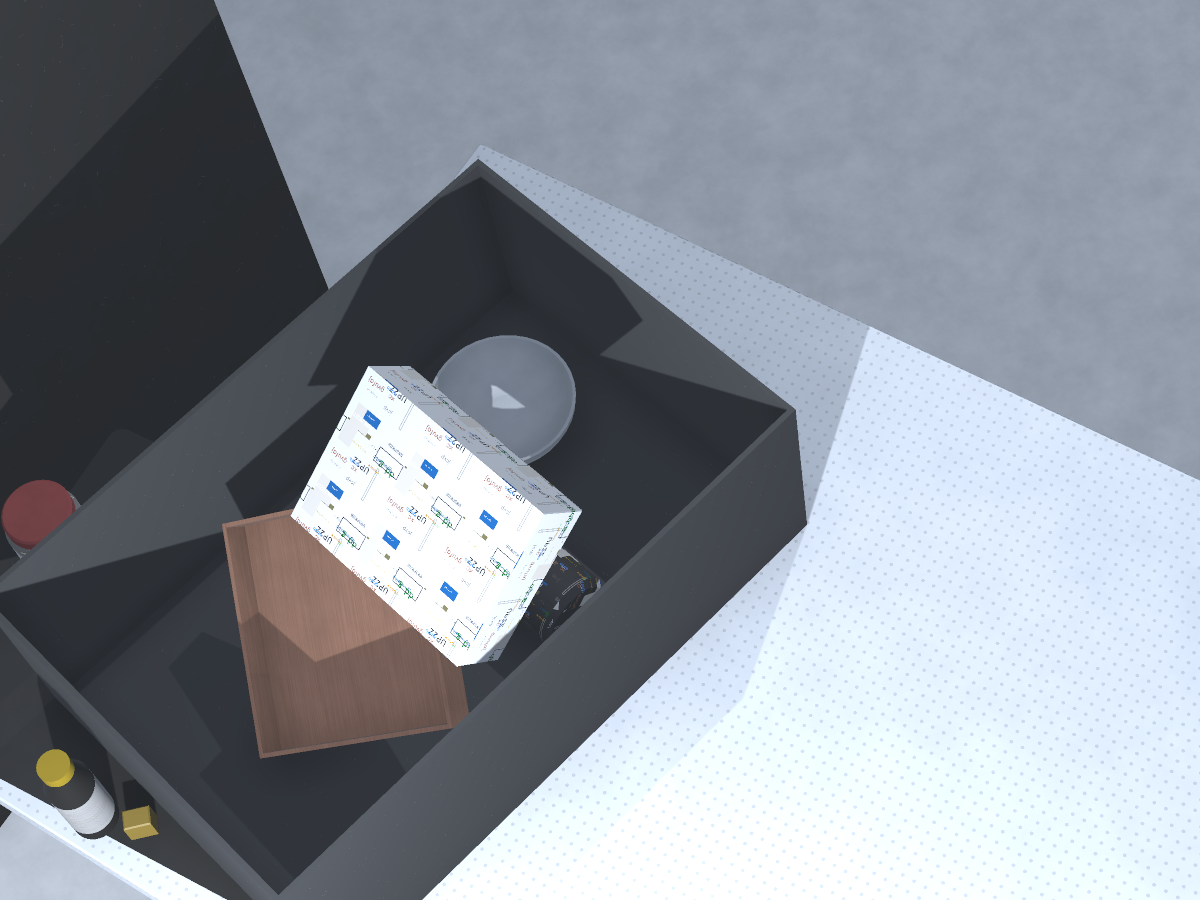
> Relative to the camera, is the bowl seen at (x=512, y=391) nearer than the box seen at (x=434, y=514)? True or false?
false
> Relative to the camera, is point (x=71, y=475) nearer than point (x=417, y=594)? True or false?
false
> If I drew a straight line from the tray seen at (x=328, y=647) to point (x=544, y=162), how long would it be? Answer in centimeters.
135cm
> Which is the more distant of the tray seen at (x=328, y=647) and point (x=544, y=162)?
point (x=544, y=162)
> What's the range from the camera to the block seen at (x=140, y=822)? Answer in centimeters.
225cm
